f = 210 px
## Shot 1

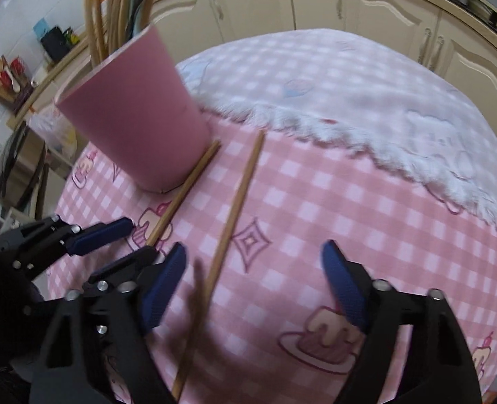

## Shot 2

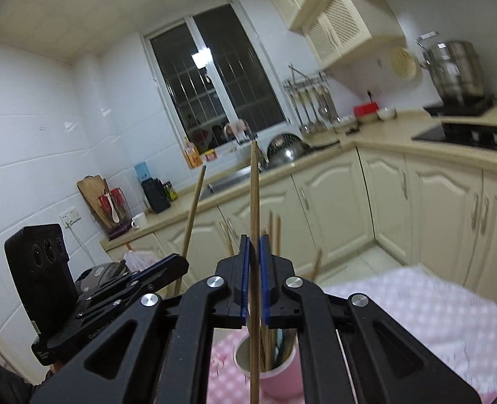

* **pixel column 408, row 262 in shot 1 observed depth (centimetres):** 10.3
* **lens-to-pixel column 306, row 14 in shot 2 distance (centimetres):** 107.2
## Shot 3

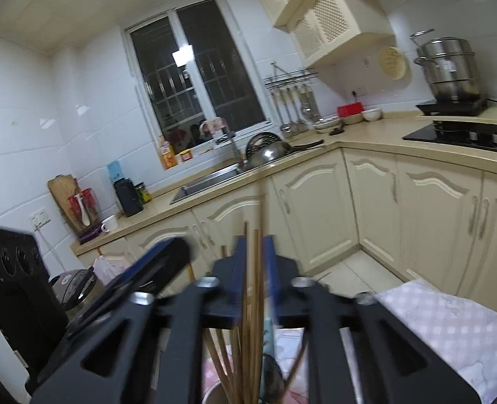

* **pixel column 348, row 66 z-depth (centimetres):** 129.1
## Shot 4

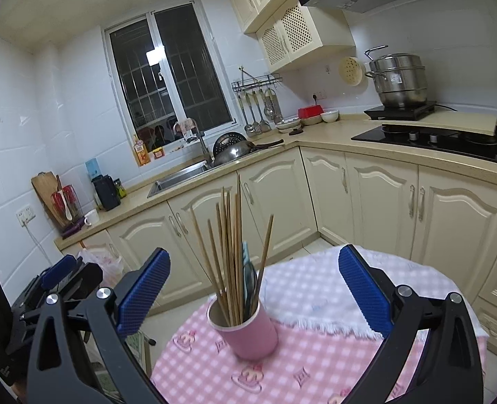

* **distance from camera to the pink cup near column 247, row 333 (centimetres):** 24.6
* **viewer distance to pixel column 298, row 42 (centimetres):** 109.6
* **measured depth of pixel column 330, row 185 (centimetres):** 115.7
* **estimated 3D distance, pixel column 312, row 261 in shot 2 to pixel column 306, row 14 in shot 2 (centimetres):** 178.9
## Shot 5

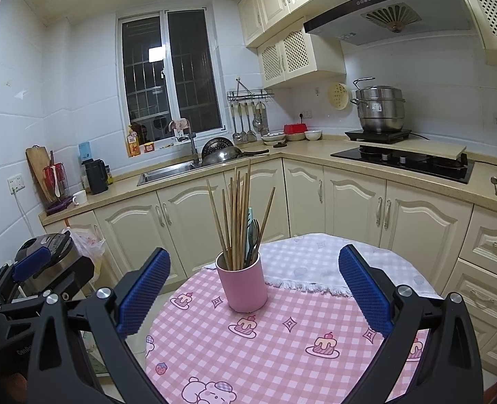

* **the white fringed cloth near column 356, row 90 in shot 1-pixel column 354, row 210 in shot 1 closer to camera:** pixel column 354, row 210 in shot 1
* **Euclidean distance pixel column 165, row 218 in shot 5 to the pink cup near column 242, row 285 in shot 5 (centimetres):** 101.1
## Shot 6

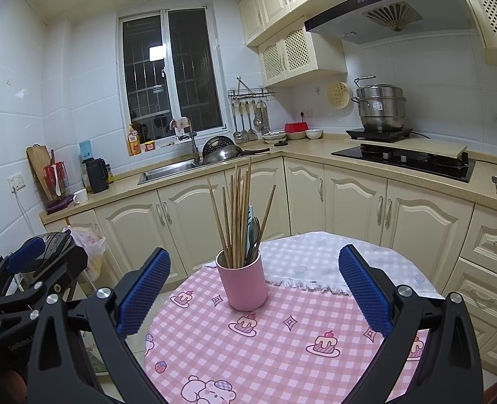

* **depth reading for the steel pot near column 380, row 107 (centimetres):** 83.1
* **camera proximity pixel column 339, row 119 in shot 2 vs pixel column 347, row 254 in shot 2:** pixel column 347, row 254 in shot 2
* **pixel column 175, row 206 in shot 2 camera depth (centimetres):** 137.2
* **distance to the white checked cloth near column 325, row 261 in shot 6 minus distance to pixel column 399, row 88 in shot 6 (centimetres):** -30.2
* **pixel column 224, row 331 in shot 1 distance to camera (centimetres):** 11.5
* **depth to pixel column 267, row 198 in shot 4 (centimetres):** 132.0
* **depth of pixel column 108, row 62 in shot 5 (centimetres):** 117.8
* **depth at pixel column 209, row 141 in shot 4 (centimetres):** 169.4
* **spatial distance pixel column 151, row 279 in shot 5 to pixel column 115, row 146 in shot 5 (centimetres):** 176.8
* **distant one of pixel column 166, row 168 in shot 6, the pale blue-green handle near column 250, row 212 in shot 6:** pixel column 166, row 168 in shot 6
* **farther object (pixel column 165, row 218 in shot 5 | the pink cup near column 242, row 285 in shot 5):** pixel column 165, row 218 in shot 5
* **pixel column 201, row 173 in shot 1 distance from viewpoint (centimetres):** 16.2
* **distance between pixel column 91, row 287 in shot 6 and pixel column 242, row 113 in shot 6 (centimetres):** 181.1
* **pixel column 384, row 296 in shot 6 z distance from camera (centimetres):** 6.6
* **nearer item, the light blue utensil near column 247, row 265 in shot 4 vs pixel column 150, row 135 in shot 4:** light blue utensil near column 247, row 265 in shot 4
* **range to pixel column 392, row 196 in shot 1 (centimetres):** 12.1
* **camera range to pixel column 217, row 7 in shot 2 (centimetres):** 129.0
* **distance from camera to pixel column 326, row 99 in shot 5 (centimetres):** 154.6
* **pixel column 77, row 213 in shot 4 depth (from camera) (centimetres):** 113.6
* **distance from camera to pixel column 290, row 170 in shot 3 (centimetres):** 105.9
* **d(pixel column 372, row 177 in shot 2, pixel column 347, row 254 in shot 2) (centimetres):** 56.5
